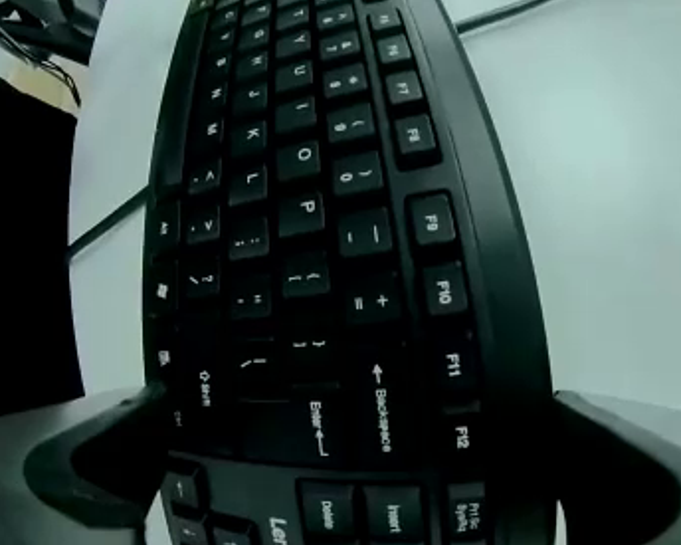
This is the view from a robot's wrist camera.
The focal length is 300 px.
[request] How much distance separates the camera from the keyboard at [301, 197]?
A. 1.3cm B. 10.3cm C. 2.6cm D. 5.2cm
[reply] B
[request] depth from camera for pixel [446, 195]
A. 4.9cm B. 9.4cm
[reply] B
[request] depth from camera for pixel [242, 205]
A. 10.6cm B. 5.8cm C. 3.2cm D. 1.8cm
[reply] A
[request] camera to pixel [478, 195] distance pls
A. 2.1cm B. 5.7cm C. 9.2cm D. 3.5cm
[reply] C
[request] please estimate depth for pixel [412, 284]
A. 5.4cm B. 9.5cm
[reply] B
